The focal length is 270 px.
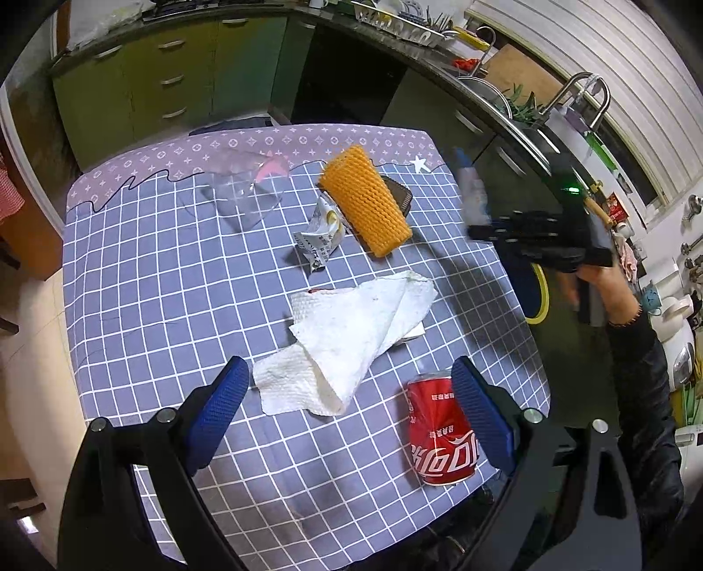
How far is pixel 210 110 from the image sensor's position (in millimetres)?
1179

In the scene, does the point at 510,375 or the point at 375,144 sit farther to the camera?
the point at 375,144

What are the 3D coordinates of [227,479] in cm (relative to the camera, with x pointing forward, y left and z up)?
(17.9, 10.8, -17.1)

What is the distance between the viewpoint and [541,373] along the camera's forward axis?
1.117ft

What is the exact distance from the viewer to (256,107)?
1.381 m

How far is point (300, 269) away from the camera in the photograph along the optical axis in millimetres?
289

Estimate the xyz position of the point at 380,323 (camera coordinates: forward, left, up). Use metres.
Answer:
(0.230, -0.027, -0.031)

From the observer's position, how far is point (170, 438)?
5.7cm

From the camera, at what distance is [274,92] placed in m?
1.319

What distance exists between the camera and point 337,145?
15.07 inches

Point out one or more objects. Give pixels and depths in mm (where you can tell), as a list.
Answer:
- crumpled paper towel (346,343): 219 mm
- red cola can (441,433): 203 mm
- dark tray (402,196): 349 mm
- orange foam mesh sleeve (367,202)
- clear plastic cup (241,198)
- crushed foil wrapper (320,237): 268 mm

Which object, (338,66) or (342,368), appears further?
(338,66)

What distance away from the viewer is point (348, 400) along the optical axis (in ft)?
0.671

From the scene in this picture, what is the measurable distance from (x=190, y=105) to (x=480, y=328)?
167.1 cm

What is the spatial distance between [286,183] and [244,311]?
0.599ft

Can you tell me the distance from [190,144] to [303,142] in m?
0.166

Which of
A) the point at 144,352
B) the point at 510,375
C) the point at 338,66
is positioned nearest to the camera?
the point at 144,352
